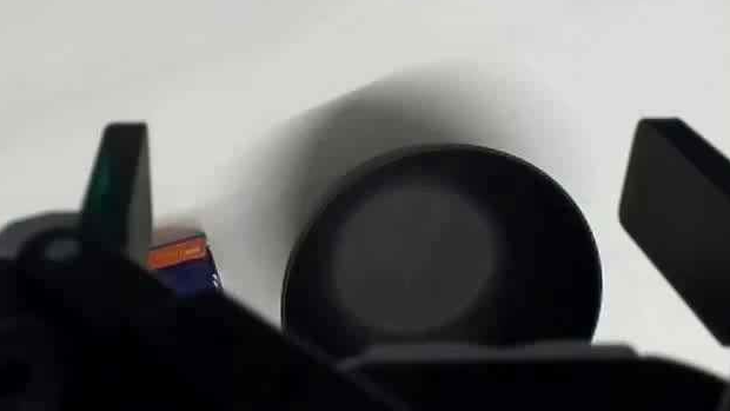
- whats closer to the camera the spot at pixel (425, 143) or the spot at pixel (696, 140)
- The spot at pixel (696, 140).
- Distance from camera to the spot at pixel (7, 55): does it exceed 28 centimetres?
- Yes.
- distance from camera to the spot at pixel (502, 316)? Say it as you would aloud.
- Fifty-two centimetres.
